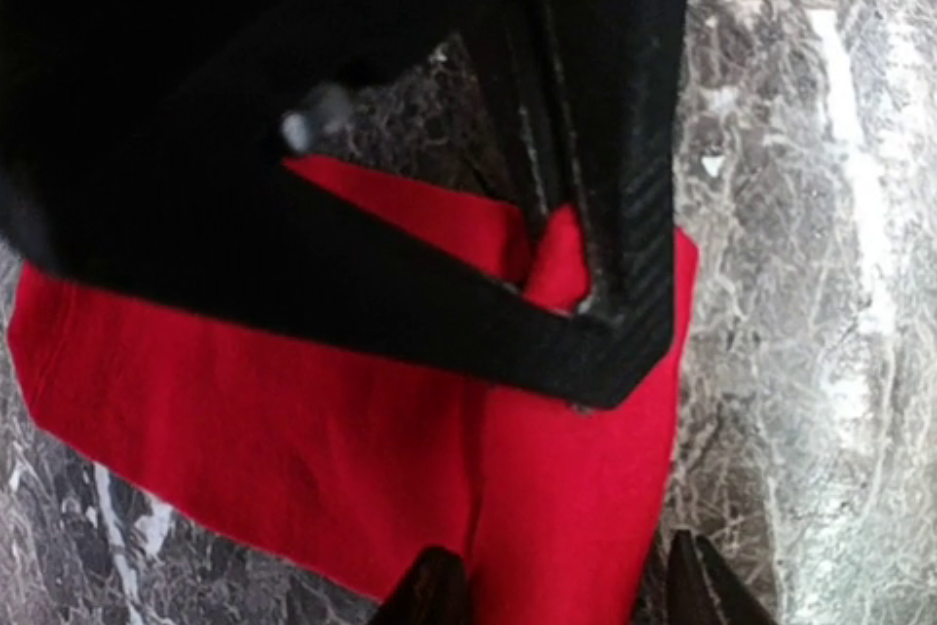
jaw tip to the red sock distance: 4.7 cm
